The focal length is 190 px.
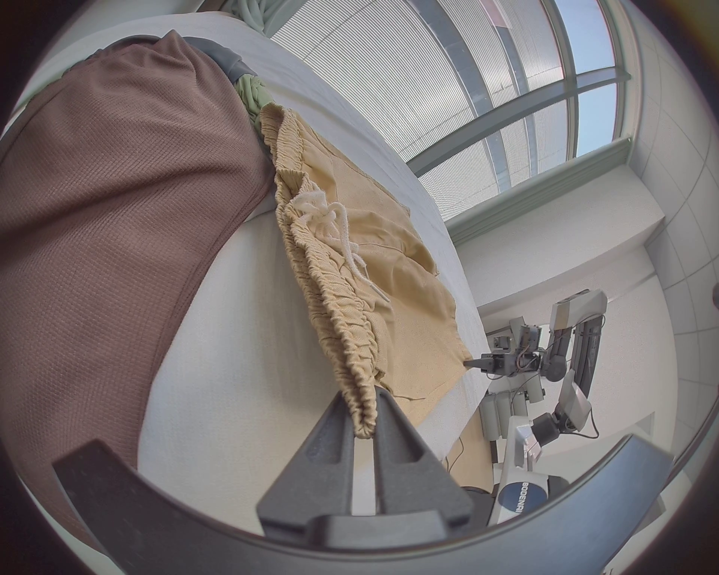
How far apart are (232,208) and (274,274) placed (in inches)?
2.55

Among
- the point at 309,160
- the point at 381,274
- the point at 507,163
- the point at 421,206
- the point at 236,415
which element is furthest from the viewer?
the point at 507,163

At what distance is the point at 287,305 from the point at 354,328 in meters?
0.09

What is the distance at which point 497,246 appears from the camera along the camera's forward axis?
1822 millimetres

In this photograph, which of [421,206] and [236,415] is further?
[421,206]

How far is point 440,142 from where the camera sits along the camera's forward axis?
1203 millimetres

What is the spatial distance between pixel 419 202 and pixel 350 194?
27.34 inches

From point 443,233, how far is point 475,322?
53.8 centimetres

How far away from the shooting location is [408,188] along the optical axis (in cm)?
77.6

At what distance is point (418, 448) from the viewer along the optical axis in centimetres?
5.1

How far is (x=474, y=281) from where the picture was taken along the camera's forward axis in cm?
195.3

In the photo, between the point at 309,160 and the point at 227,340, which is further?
the point at 309,160

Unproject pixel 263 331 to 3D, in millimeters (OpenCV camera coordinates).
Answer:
(-72, 32, 135)

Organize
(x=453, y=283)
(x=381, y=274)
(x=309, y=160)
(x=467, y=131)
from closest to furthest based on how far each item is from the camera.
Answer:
1. (x=309, y=160)
2. (x=381, y=274)
3. (x=453, y=283)
4. (x=467, y=131)

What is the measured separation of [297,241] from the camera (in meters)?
0.10

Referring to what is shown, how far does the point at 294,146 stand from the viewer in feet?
0.50

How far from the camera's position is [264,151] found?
0.17 meters

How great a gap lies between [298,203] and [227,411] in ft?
0.46

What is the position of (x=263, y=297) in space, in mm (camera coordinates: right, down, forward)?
(-76, 8, 146)

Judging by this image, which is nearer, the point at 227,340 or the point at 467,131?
the point at 227,340

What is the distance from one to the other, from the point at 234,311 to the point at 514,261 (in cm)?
234.9

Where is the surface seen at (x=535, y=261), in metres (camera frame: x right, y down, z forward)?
(1.802, -0.266, 1.542)

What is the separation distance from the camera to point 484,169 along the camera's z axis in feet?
4.34
